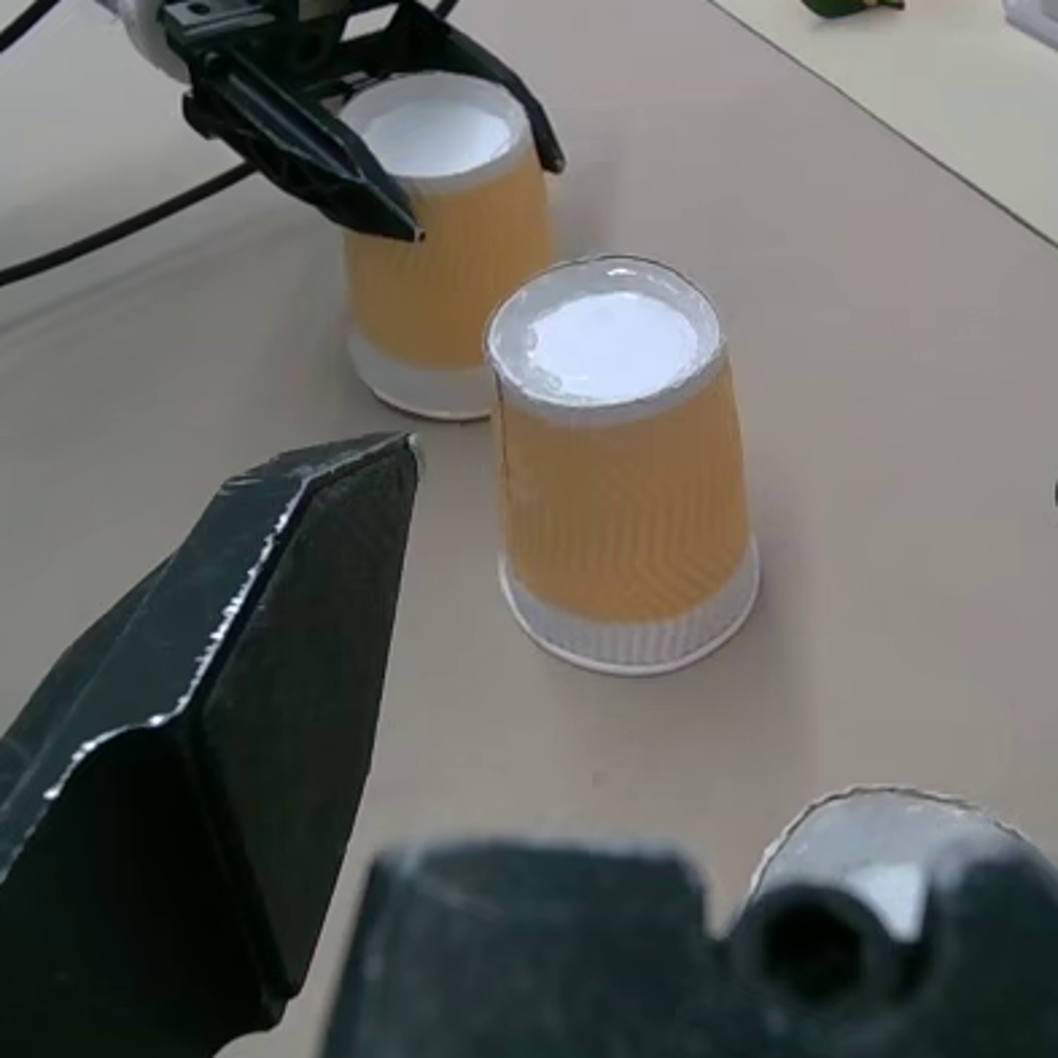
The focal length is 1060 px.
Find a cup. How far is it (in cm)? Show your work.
Location: (450, 135)
Endpoints: (444, 73), (451, 418)
Apparent size = √((451 - 444)² + (418 - 73)²) = 345 px
True size ≈ 10.4 cm
Depth = focal length × true size / apparent size = 1060 × 10.4 / 345 = 32.0 cm
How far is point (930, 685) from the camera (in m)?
0.265
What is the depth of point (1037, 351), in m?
0.358
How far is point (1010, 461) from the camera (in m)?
0.320
